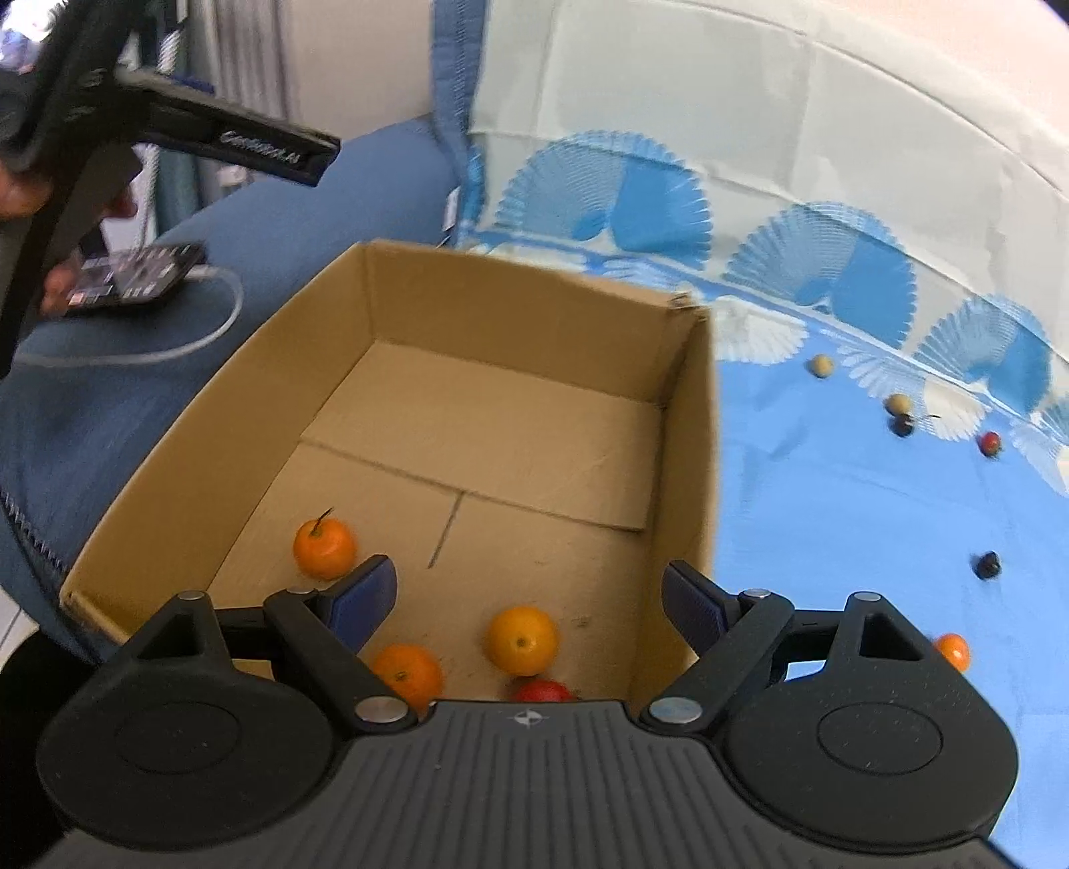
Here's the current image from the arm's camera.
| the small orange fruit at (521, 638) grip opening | 1.5 inches |
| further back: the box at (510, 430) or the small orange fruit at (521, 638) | The box |
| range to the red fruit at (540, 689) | 9.0 inches |
